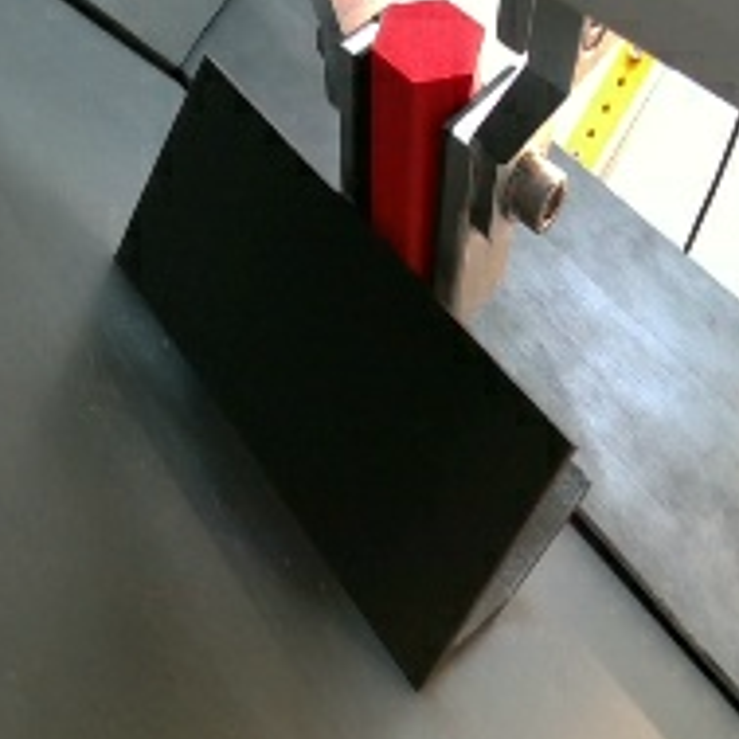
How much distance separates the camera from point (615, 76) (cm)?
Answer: 51.3
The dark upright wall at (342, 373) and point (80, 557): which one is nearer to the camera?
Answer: point (80, 557)
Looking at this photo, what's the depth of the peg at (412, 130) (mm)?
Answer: 120
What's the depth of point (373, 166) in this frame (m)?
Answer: 0.130
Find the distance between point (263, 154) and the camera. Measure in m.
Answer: 0.149
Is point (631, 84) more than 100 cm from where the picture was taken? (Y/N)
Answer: N
